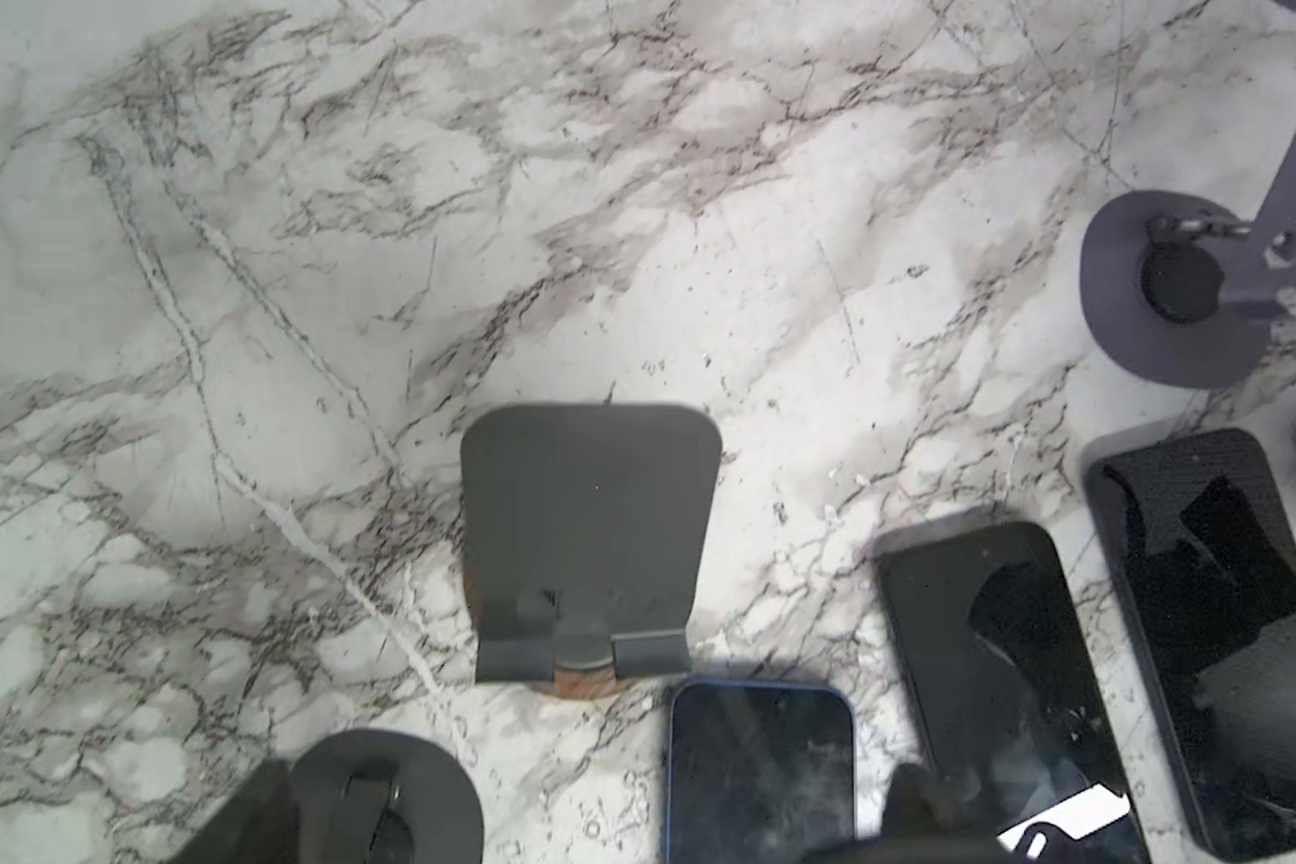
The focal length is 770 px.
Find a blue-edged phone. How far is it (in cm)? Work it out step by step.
Location: (761, 774)
Opposite edges: (664, 776), (855, 776)
Span in the image = 855 - 664 = 191 px
Actual span ≈ 7.1 cm
Distance from the camera = focal length · actual span / span in the image = 770 · 7.1 / 191 = 28.6 cm
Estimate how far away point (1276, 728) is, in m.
0.289
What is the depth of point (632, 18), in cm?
34.3
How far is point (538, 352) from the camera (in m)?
0.318
